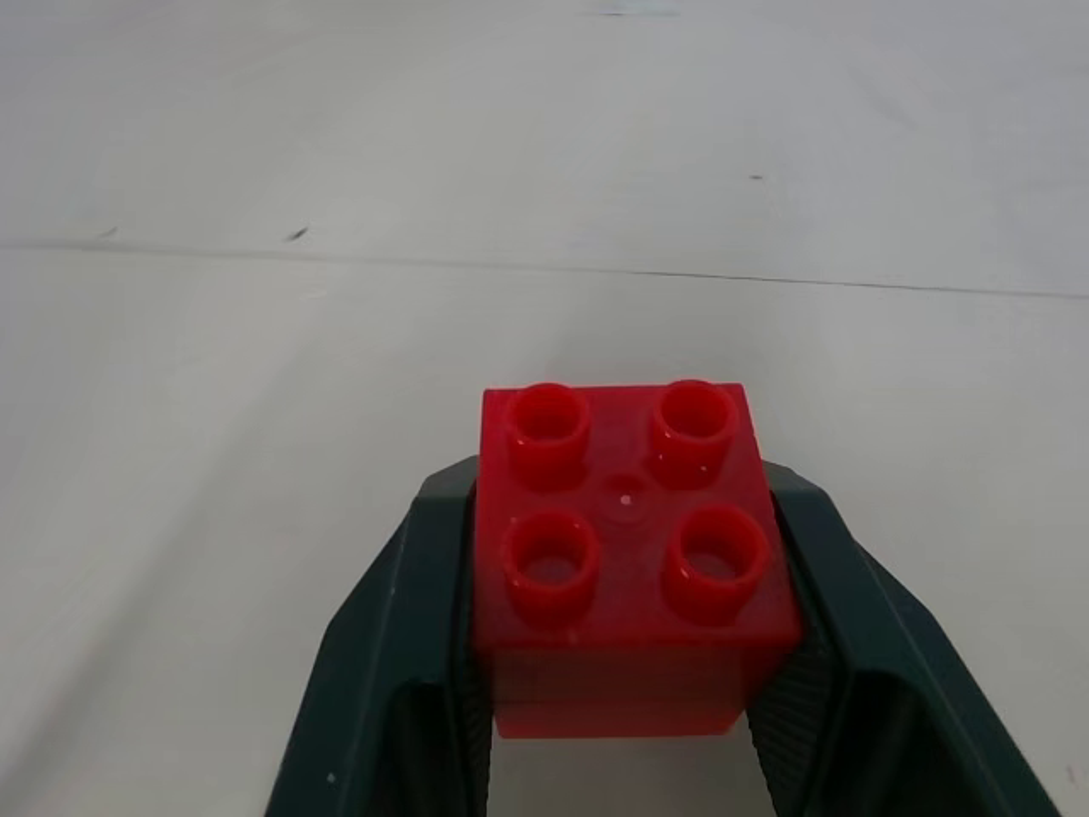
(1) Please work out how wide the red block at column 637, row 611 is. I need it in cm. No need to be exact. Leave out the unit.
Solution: 3
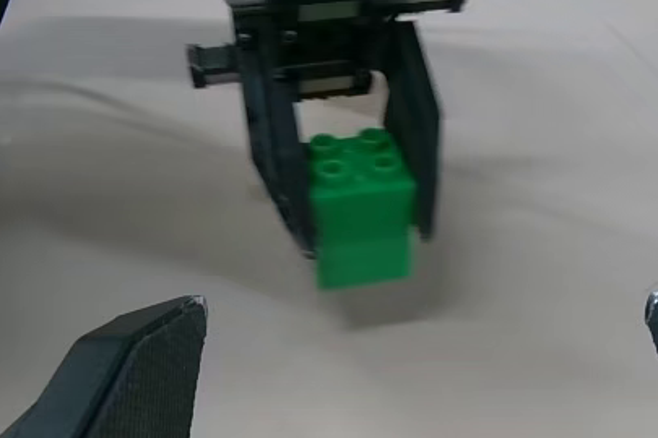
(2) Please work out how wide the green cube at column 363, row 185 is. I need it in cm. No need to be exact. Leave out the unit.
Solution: 3
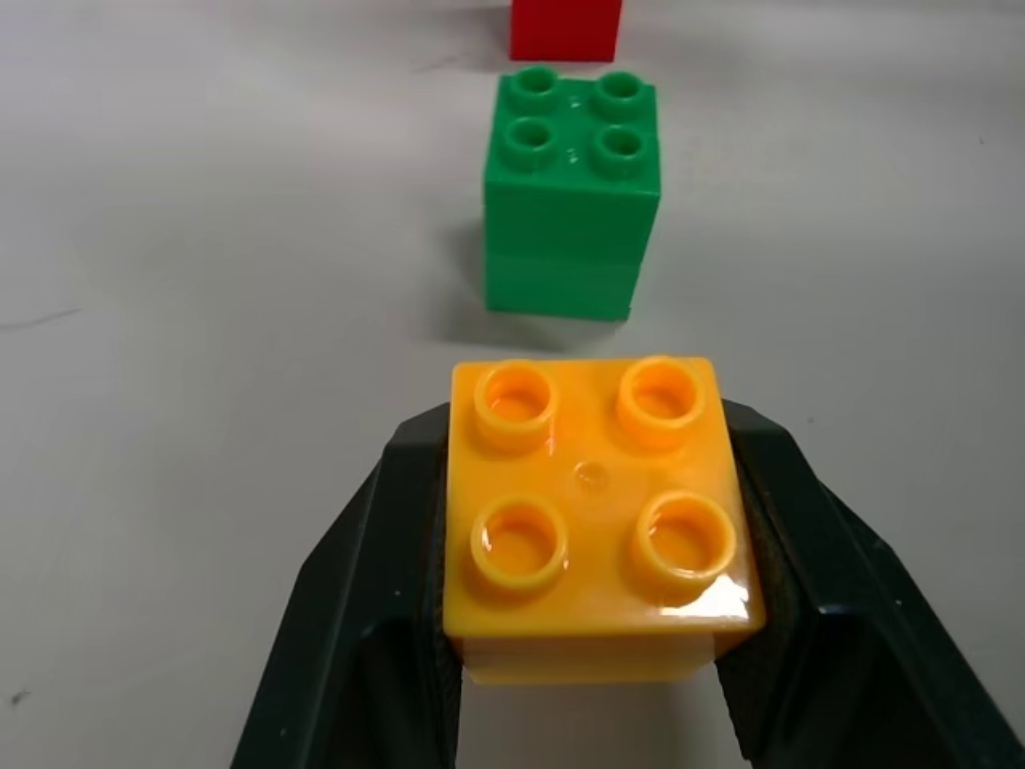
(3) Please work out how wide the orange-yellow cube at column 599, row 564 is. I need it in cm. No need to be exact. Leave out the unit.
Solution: 3
